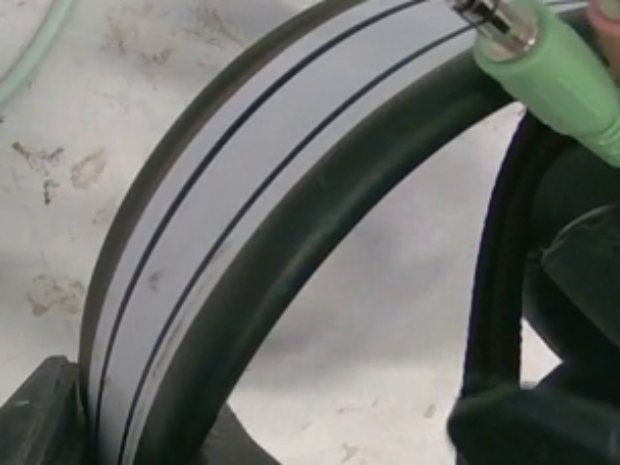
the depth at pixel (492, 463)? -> The camera is 111 millimeters from pixel (492, 463).
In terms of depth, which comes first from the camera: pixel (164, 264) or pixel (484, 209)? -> Pixel (164, 264) sits closer.
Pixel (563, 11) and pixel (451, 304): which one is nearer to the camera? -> It looks like pixel (563, 11) is nearer.
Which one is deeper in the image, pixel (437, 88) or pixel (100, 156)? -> It would be pixel (100, 156).
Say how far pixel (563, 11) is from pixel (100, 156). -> Just about 123 millimeters.
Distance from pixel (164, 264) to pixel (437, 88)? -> About 39 millimeters, straight-line.
